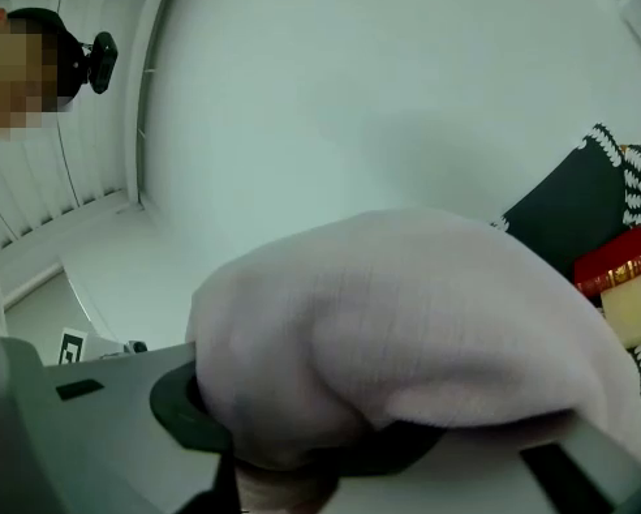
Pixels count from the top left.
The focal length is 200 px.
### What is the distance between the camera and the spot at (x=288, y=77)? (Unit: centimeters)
57.9cm, roughly.

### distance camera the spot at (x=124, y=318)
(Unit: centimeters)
Looks like 114.7cm.

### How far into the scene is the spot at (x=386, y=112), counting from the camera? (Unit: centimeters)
Approximately 54.5cm.

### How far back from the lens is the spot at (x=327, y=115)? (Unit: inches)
The spot at (x=327, y=115) sits about 24.4in away.

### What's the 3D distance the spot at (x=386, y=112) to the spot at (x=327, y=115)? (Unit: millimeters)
roughly 216mm

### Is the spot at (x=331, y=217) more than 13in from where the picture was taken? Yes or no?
Yes.

